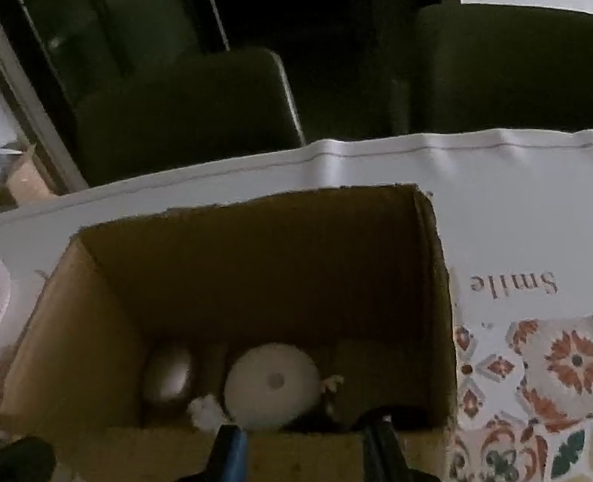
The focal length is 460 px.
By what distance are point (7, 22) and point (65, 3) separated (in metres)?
0.253

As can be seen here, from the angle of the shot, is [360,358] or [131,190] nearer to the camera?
[360,358]

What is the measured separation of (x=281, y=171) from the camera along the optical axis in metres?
0.573

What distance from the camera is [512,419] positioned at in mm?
284

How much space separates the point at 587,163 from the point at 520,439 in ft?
1.171

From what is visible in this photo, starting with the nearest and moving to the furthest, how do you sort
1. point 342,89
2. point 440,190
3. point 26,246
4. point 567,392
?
point 567,392, point 440,190, point 26,246, point 342,89

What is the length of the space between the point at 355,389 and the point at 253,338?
0.303 ft

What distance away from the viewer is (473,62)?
2.177 feet

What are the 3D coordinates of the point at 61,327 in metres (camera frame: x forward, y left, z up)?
(0.270, 0.153, -0.051)

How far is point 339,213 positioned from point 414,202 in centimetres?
4.4

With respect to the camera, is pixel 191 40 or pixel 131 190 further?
pixel 191 40

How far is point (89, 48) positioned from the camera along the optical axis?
4.786ft

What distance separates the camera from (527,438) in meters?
0.271

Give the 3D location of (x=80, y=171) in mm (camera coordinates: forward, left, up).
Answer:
(1793, 897, 319)

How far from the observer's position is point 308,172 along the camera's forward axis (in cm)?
55.7

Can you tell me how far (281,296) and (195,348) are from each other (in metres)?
0.096

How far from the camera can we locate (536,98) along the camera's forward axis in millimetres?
650

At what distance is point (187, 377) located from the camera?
1.096ft

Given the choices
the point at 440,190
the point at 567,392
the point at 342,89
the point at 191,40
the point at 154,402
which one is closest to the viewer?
the point at 567,392

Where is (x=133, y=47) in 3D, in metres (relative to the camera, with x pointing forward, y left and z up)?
(1.462, 0.561, 0.694)

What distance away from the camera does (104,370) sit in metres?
0.307

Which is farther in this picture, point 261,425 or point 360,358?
point 360,358

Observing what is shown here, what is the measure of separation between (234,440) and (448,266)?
333 mm
